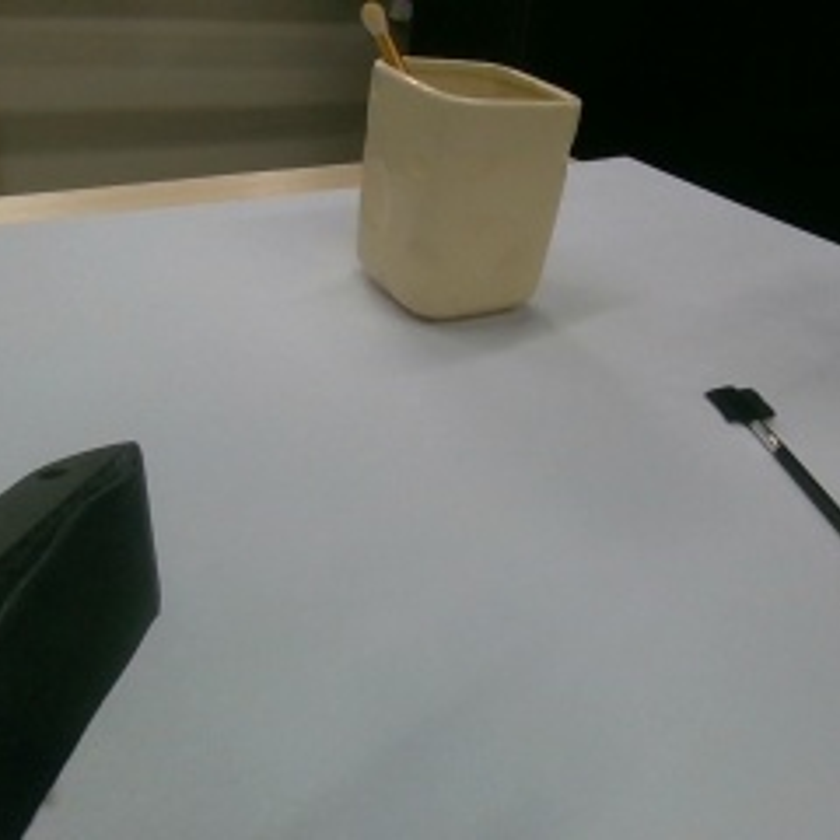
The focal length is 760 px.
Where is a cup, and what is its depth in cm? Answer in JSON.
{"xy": [474, 124], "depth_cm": 32.7}
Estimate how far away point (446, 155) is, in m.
0.33
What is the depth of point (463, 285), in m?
0.38
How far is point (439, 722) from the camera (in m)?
0.20
